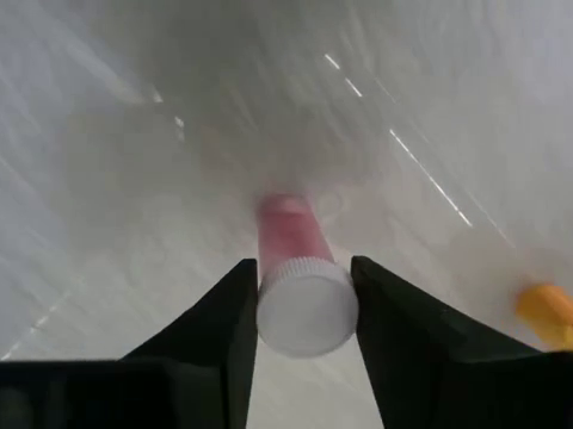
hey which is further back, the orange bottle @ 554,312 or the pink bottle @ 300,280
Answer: orange bottle
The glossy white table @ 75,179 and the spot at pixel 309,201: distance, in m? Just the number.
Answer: 0.09
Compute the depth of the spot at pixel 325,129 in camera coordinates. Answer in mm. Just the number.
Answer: 144
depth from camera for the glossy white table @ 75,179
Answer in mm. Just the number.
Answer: 142
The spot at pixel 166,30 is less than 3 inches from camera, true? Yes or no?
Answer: No
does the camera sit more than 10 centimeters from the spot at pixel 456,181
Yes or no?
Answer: Yes
